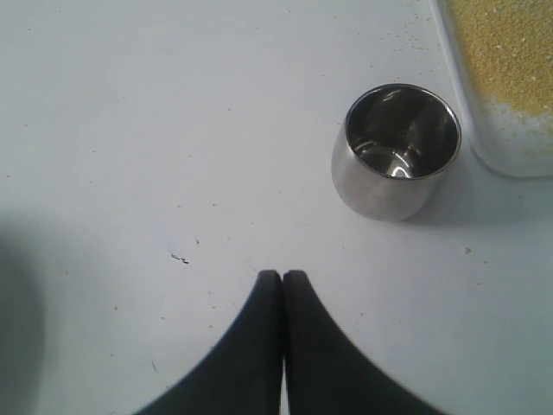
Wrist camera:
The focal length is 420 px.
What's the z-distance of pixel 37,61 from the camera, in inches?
14.9
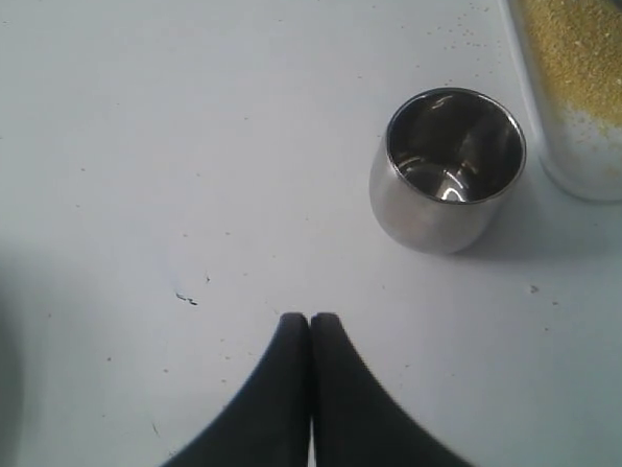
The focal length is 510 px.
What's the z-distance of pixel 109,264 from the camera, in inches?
12.1
